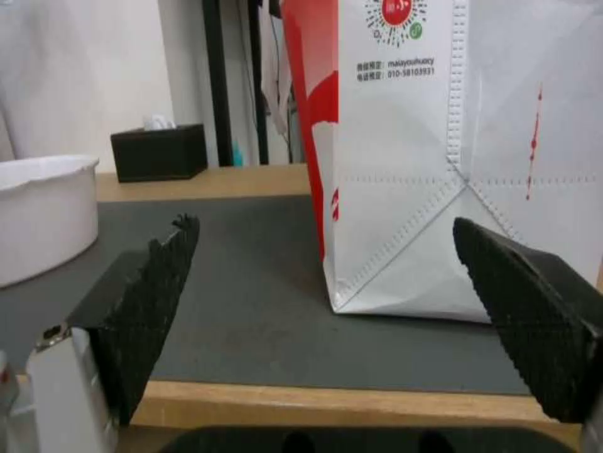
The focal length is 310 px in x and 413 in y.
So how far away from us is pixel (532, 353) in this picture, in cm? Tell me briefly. The depth of pixel (532, 353) is 8.5 centimeters.
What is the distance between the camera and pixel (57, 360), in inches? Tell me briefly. Pixel (57, 360) lies at roughly 2.6 inches from the camera.
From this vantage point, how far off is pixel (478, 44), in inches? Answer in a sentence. The estimated depth of pixel (478, 44) from the camera is 9.1 inches.
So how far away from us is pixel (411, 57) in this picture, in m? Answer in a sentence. In this image, the depth of pixel (411, 57) is roughly 0.247 meters.
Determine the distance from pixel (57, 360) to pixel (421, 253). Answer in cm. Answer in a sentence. Pixel (421, 253) lies at a distance from pixel (57, 360) of about 26.7 centimeters.
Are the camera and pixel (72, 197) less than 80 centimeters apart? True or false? true
